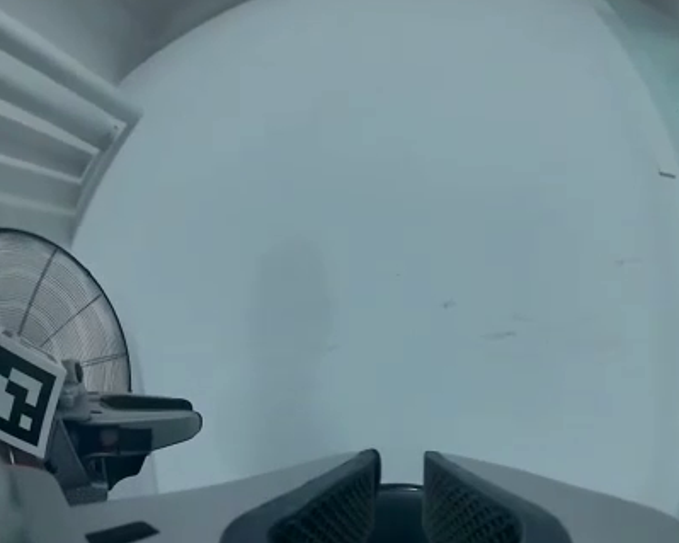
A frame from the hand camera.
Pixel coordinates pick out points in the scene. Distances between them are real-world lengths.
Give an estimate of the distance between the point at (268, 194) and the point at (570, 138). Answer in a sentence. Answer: My estimate is 80.7 cm.
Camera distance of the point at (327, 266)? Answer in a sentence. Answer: That's 61.3 cm.
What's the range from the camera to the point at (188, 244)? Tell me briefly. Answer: Roughly 75.3 cm from the viewpoint.
